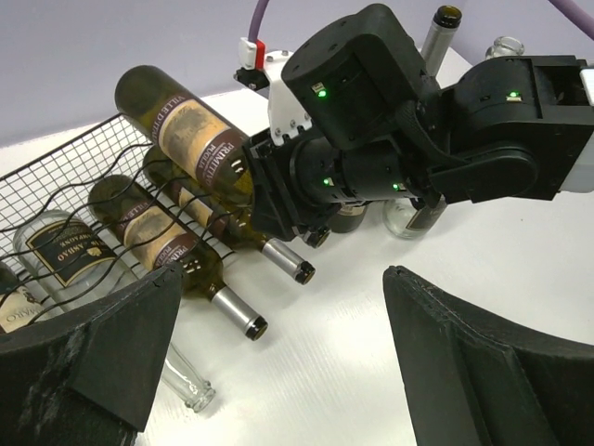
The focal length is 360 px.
After a pan to centre the wine bottle at x=190, y=132 that goes twice as far as needed, on which side of centre does the wine bottle at x=190, y=132 end up, right or left?
Right.

Viewed in portrait after an anticlockwise quarter-turn, does the wine bottle at x=190, y=132 lie toward the bottom or top?
Bottom.

